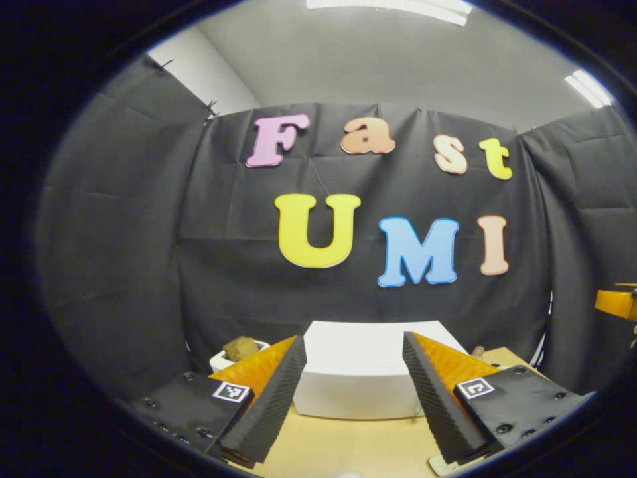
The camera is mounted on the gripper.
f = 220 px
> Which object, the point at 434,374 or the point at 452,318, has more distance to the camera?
the point at 452,318
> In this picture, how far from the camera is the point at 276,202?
856 mm
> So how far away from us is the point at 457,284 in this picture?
726 mm
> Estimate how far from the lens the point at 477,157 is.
802 mm
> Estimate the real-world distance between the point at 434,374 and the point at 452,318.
865 mm
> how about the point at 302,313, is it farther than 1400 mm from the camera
no
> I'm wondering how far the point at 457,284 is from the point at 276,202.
855 mm
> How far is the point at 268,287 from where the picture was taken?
807 mm
